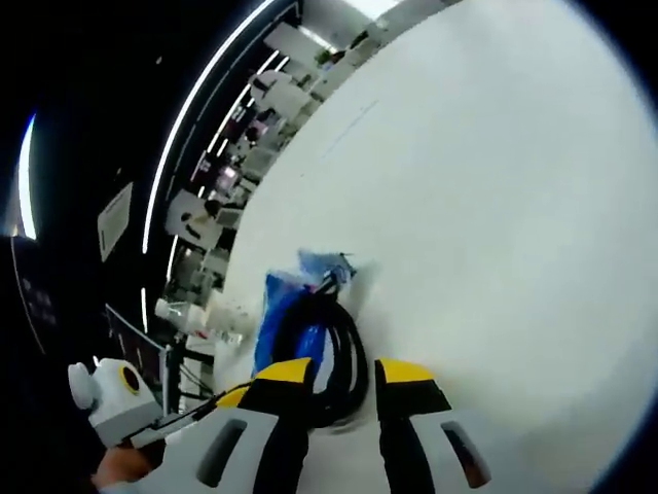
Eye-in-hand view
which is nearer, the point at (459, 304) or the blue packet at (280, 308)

the point at (459, 304)

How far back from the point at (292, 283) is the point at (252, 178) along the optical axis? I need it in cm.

290.4 centimetres

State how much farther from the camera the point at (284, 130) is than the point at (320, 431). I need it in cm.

235.0 centimetres

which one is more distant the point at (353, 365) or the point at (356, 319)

the point at (356, 319)

